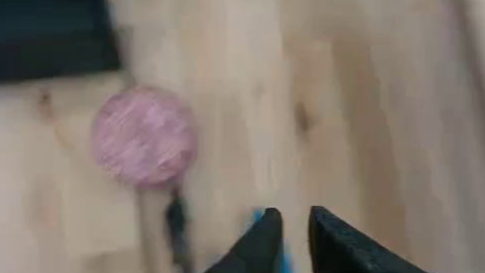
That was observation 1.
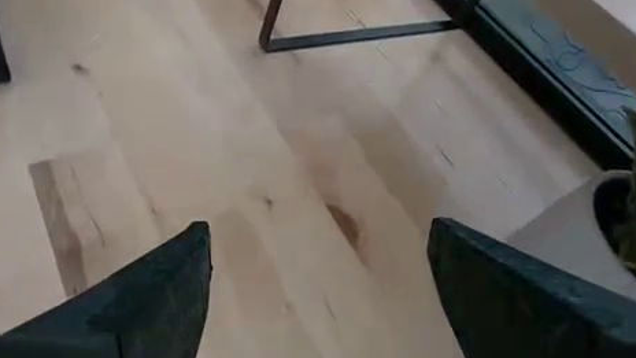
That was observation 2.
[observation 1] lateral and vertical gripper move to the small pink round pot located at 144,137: 84 millimetres to the left, then 0 millimetres up
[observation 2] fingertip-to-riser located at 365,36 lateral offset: 56 millimetres to the right
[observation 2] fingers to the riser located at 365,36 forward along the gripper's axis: 269 millimetres
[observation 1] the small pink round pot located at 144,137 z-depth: 201 millimetres
